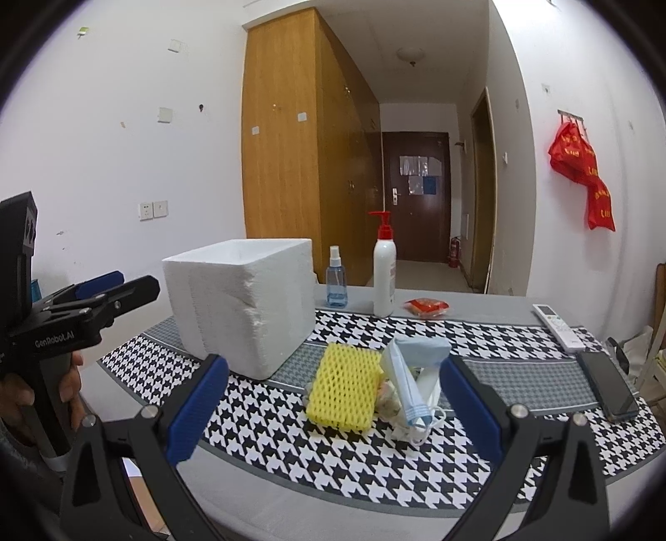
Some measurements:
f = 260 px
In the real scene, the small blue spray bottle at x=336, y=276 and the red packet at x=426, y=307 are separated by 0.192 m, point to point.
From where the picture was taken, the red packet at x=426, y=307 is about 0.464 m away.
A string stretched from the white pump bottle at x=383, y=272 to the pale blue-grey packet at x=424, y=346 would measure 0.214 m.
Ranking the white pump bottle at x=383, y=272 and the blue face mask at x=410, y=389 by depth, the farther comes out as the white pump bottle.
